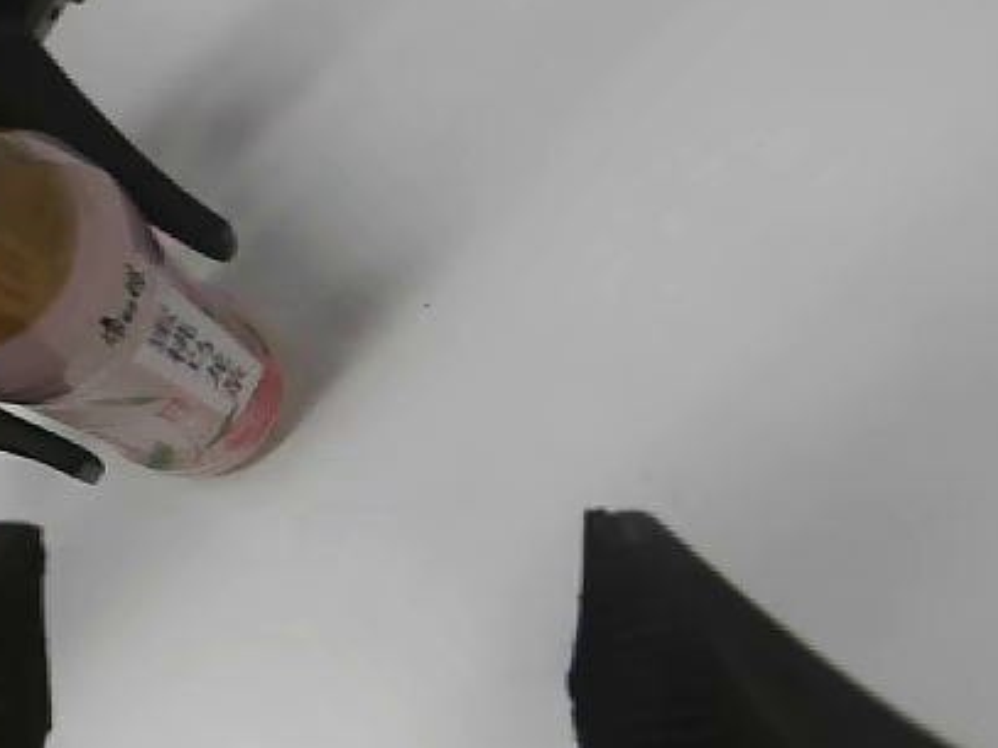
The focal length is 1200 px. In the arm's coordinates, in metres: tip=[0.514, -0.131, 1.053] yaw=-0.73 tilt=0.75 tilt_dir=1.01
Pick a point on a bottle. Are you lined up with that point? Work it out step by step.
Bottle: at (87, 317)
Going straight down, the gripper lands at: (438, 700)
Error right in the picture ~ -0.067 m
Error up in the picture ~ 0.078 m
Picture right, in the arm's axes = (cos(yaw), sin(yaw)) = (cos(-0.73), sin(-0.73)) = (0.745, -0.667)
Picture up, in the arm's axes = (-sin(yaw), cos(yaw)) = (0.667, 0.745)
Move = error right * picture right + error up * picture up = -0.067 * (0.745, -0.667) + 0.078 * (0.667, 0.745) = (0.002, 0.103) m
New position = tip + move = (0.514, -0.131) + (0.002, 0.103) = (0.516, -0.028) m
Distance to move = sqrt(0.002**2 + 0.103**2) = 0.103 m
Lined up (within 0.02 m)? 0.103 >= 0.02, so no
